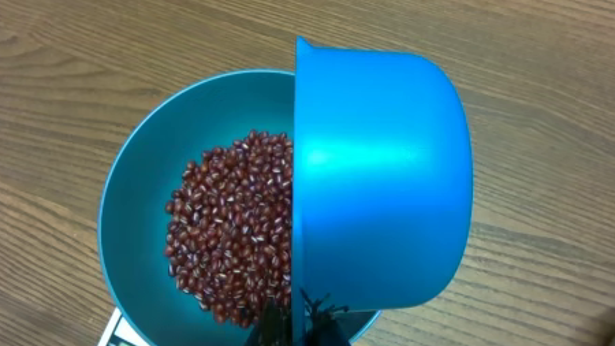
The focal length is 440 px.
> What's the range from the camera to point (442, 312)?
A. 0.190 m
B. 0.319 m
B. 0.319 m
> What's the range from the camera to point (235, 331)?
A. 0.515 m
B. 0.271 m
B. 0.271 m
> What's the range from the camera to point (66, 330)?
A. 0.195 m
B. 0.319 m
B. 0.319 m
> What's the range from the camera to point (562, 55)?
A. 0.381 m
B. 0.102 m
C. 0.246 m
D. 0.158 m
A. 0.381 m
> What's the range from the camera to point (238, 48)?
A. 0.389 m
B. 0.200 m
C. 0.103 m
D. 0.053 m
A. 0.389 m
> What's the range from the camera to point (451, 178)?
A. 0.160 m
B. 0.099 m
B. 0.099 m
